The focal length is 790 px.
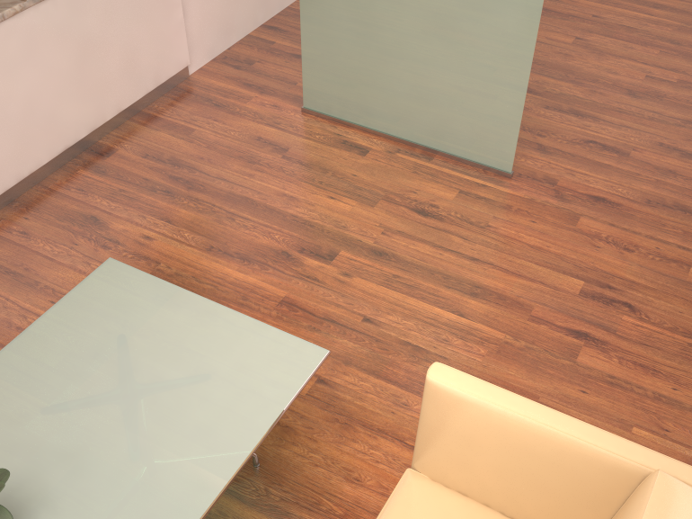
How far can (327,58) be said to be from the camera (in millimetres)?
4461

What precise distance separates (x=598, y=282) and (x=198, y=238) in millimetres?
1926

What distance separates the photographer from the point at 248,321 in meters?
2.71

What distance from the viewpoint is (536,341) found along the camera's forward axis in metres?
3.41

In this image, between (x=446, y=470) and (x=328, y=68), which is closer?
(x=446, y=470)

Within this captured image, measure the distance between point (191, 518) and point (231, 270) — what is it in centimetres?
171

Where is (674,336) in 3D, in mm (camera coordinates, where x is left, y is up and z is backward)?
(-1445, -340, -3435)

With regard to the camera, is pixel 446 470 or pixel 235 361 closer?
pixel 446 470

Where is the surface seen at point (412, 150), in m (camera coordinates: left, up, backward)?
(-0.37, 0.61, -4.48)

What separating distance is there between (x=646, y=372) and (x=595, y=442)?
1.35 meters

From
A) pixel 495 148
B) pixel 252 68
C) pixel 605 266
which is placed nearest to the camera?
pixel 605 266

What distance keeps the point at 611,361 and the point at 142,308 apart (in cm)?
194

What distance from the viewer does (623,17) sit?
5.78 m

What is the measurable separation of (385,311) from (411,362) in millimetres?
318

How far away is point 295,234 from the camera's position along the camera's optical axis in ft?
12.9

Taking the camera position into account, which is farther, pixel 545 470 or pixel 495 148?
pixel 495 148

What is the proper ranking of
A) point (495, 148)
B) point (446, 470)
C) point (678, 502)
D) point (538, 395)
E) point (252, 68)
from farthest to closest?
point (252, 68)
point (495, 148)
point (538, 395)
point (446, 470)
point (678, 502)

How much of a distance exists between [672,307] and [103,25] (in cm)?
317

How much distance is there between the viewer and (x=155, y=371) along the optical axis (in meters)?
2.55

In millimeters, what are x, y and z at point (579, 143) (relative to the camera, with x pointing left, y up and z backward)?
(-1340, 664, -4558)

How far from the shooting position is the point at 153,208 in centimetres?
407

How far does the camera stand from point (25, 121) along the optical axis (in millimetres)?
3986

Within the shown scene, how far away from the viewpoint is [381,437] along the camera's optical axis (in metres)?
3.03
